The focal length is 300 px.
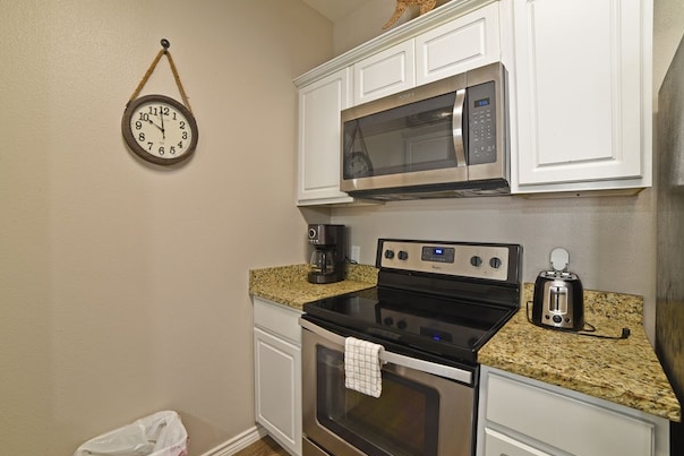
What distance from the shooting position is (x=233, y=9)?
1.68m

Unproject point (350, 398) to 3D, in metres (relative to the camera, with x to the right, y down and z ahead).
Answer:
(0.04, 0.73, 1.29)

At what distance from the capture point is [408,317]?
1253 mm

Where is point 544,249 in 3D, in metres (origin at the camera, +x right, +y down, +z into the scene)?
(0.91, 0.10, 1.33)

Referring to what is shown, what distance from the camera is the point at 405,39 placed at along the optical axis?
1.43 m

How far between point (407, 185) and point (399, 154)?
160mm

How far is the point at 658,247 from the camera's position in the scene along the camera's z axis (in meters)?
1.05

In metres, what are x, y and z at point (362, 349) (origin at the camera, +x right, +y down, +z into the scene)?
(0.08, 0.45, 1.11)

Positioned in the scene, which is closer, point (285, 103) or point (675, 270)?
point (675, 270)

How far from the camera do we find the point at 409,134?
137 cm

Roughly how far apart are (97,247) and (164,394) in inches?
30.3

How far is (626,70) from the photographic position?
92 cm

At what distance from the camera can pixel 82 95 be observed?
1.23 meters

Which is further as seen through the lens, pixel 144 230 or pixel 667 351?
pixel 144 230

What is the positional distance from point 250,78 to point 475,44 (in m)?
1.23

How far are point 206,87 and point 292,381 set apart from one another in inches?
63.0

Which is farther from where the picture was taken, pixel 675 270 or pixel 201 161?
pixel 201 161

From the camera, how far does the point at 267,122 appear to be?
186cm

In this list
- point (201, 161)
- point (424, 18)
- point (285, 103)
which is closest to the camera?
point (424, 18)

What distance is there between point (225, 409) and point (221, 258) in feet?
2.76

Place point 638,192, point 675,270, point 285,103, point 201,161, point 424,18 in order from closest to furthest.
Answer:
point 675,270, point 638,192, point 424,18, point 201,161, point 285,103

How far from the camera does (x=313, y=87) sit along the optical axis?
187 centimetres

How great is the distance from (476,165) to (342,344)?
89 cm
